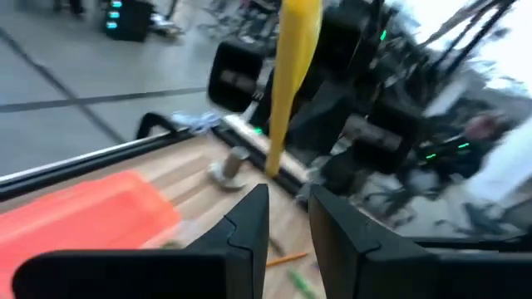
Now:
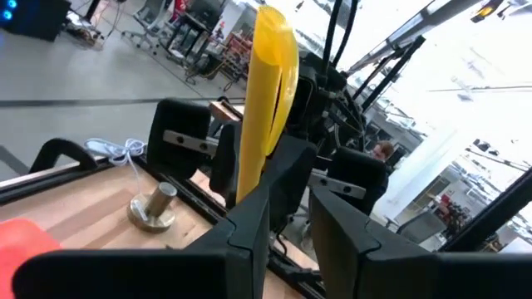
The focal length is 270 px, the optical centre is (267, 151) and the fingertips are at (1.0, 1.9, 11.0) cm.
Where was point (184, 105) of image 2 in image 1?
[239, 48]
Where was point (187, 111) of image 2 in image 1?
[241, 53]
